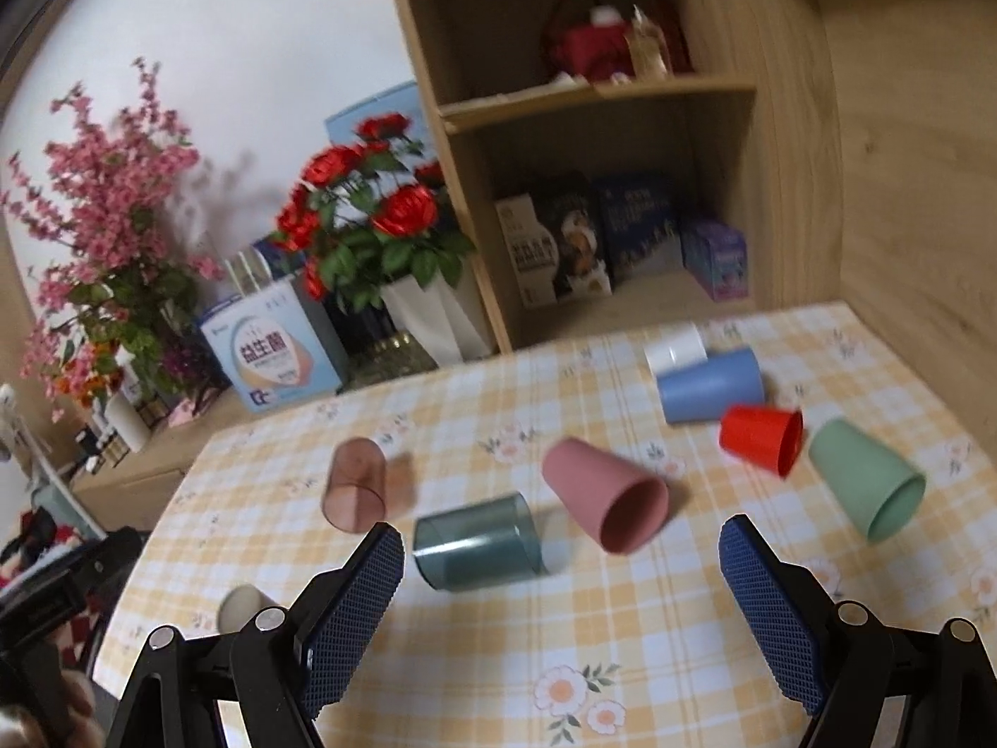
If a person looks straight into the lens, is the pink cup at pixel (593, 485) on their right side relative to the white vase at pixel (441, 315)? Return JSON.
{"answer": "no"}
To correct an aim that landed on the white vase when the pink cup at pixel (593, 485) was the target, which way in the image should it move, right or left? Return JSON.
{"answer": "right"}
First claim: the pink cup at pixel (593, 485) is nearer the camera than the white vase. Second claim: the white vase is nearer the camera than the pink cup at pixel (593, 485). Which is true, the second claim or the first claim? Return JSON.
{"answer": "the first claim"}
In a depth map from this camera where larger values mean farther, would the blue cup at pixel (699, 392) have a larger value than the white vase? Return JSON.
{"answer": "no"}
